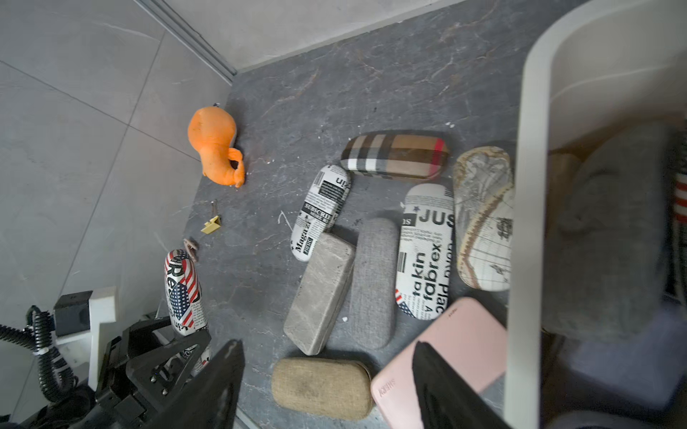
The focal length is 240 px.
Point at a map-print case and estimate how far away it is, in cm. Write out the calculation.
Position in the image: (483, 222)
Opposite edges: (482, 146), (487, 290)
Apparent size = √((487 - 482)² + (290 - 146)²) = 144 px
Real size ≈ 15.8 cm
Depth = focal length × real size / apparent size = 240 × 15.8 / 144 = 26.3 cm
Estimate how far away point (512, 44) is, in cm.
33.3
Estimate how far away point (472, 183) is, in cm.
28.5
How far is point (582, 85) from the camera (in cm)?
17.9
